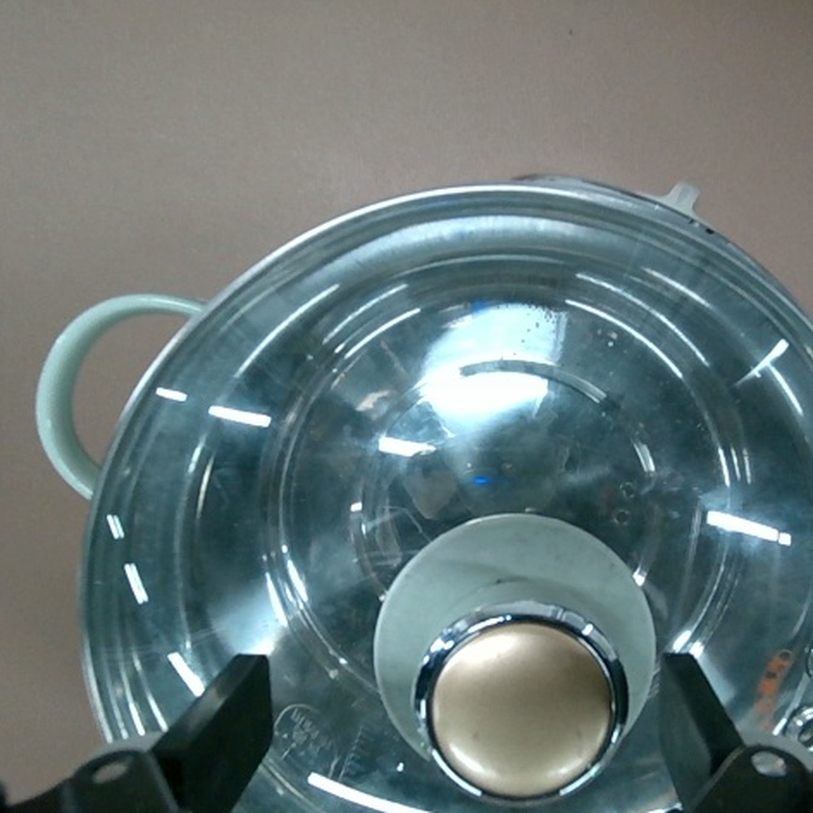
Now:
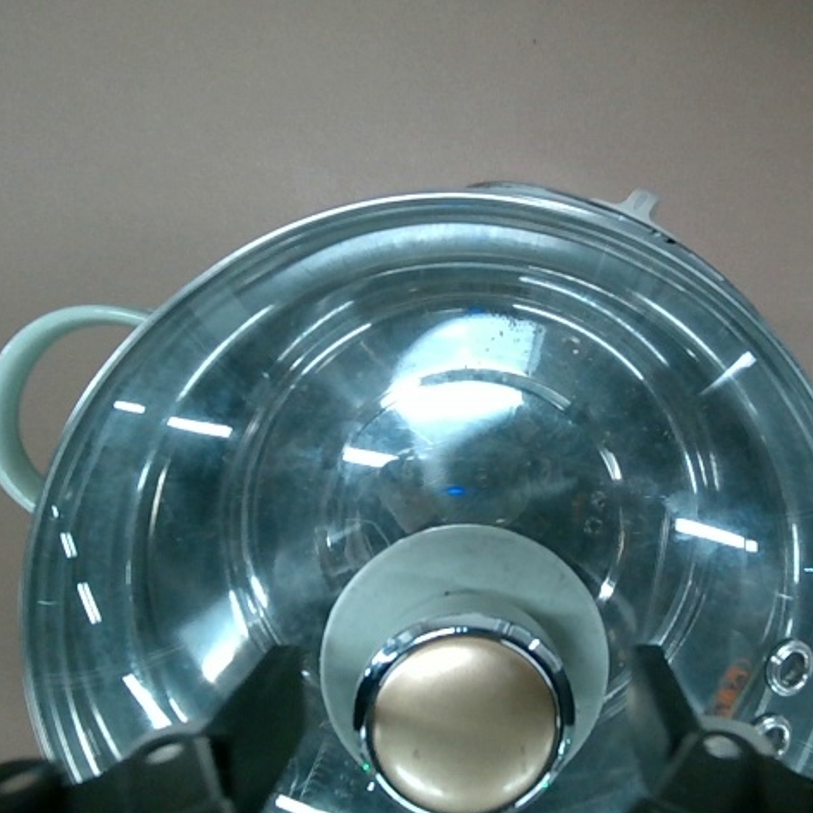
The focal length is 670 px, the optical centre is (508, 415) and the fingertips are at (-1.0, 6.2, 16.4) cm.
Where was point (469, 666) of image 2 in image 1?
[527, 652]
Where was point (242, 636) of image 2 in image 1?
[278, 620]
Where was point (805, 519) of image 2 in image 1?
out of view
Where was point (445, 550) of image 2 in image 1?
[497, 539]
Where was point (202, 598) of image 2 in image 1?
[242, 582]
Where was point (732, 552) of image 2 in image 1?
[766, 544]
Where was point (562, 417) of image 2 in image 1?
[596, 409]
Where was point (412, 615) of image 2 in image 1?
[467, 603]
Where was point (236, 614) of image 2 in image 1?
[273, 598]
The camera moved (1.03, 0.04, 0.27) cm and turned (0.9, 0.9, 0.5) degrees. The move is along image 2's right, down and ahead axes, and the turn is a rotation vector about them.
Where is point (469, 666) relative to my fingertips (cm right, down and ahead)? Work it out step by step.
Same point in image 1: (527, 652)
Lens distortion: small
Corrected for the turn = (527, 652) rotated by (-0.9, -0.9, -0.5) degrees = (519, 664)
Shift in x = 519 - 469 = 50 px
Pixels from centre = 519 - 508 = 11 px
Depth = (focal length × move right - pixels from centre × move ahead) / shift = (670 × 1.03 - 11 × 0.27) / 50 = (690.1 - 2.97) / 50 = 687.13 / 50 = 13.7 cm
Right of the camera = (x - centre x) × depth / focal length = (469 - 508) × 13.7 / 670 = -0.8 cm
Down from the camera = (y - centre y) × depth / focal length = (666 - 415) × 13.7 / 670 = 5.1 cm
Offset = (right, down, depth) - fingertips = (-0.8, 5.1, 13.7) - (-1.0, 6.2, 16.4) = (0.2, -1.1, -2.7) cm
If I closed now, would that point be between the fingertips? maybe
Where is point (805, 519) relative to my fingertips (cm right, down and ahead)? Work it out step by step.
Same point in image 1: out of view, so can't triangulate
Estimated depth ≈ 20.1 cm
Right of the camera = (x - centre x) × depth / focal length = (805 - 508) × 20.1 / 670 = 8.9 cm
Down from the camera = (y - centre y) × depth / focal length = (519 - 415) × 20.1 / 670 = 3.1 cm
Offset = (right, down, depth) - fingertips = (8.9, 3.1, 20.1) - (-1.0, 6.2, 16.4) = (9.9, -3.1, 3.7) cm
If I closed now, would that point be between the fingertips? no
